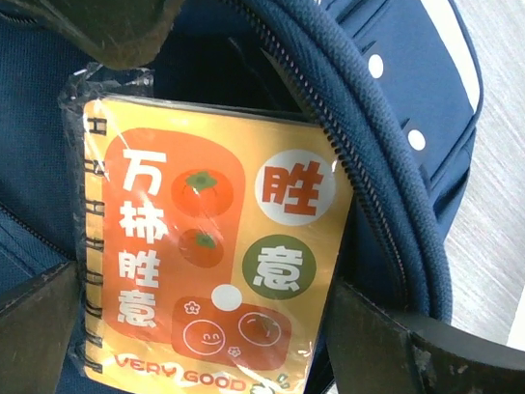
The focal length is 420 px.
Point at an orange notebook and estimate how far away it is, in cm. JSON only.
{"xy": [220, 190], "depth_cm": 11.9}
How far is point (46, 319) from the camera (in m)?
0.122
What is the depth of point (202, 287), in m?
0.132
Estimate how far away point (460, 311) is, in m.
0.472
